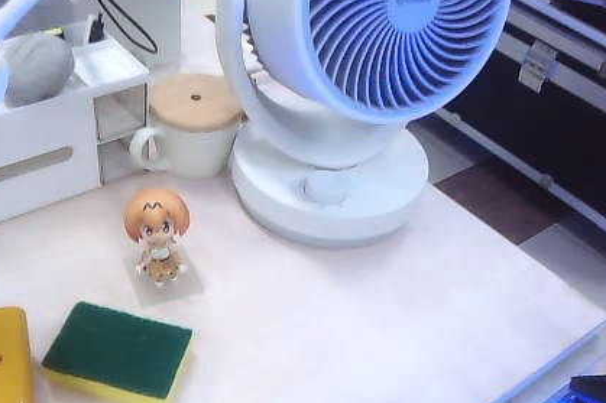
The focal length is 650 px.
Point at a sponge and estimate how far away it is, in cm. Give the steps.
Pixel: (116, 356)
Opposite edges: (56, 336), (180, 374)
Span in pixels = sqrt((180 - 56)^2 + (374 - 336)^2) = 130 px
True span: about 10.6 cm
Distance from the camera = focal length * true span / span in pixels = 650 * 10.6 / 130 = 53.0 cm
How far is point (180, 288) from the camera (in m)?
0.62
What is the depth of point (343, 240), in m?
0.65
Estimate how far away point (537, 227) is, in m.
1.91
